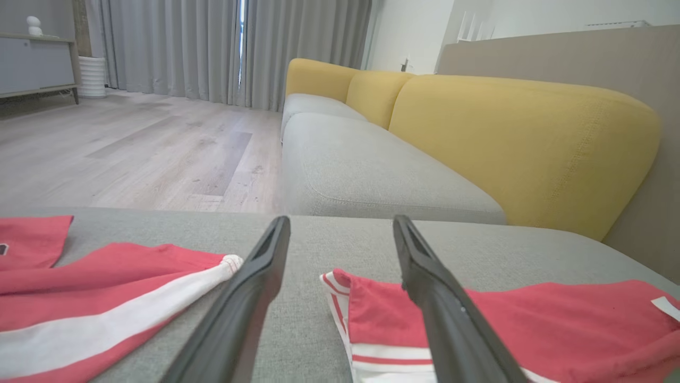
[request] whats closer to the camera the spot at pixel (268, 105) or the spot at pixel (182, 319)
[reply] The spot at pixel (182, 319), it seems.
[request] Estimate the camera's range to the spot at pixel (548, 240). In millimeters, please.
[reply] 463 mm.
[request] camera to the spot at pixel (74, 213) distance pls
In millimeters, please.
[reply] 296 mm, roughly.
[request] depth of the spot at pixel (235, 39)
In millimeters, please.
[reply] Approximately 2933 mm.
[request] Pick the farther one: the spot at pixel (402, 346) or the spot at pixel (569, 170).
[reply] It's the spot at pixel (569, 170).
